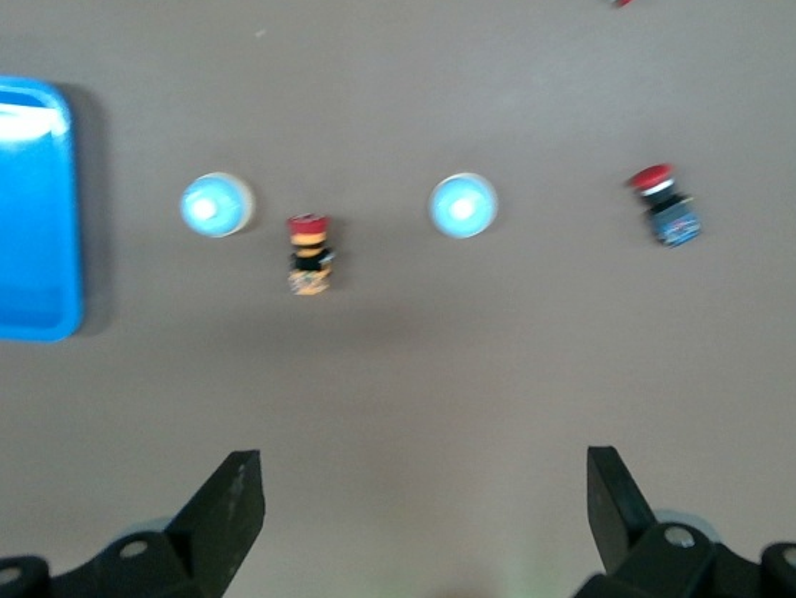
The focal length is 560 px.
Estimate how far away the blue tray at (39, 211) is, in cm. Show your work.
Real size ≈ 26.0 cm
Edge pixels: (41, 83), (41, 341)
Size in the image = 341 - 83 = 258 px
Distance from the camera = focal length * real size / size in the image = 560 * 26.0 / 258 = 56.4 cm
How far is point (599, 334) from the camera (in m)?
0.596
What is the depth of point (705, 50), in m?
0.537
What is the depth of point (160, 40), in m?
0.540
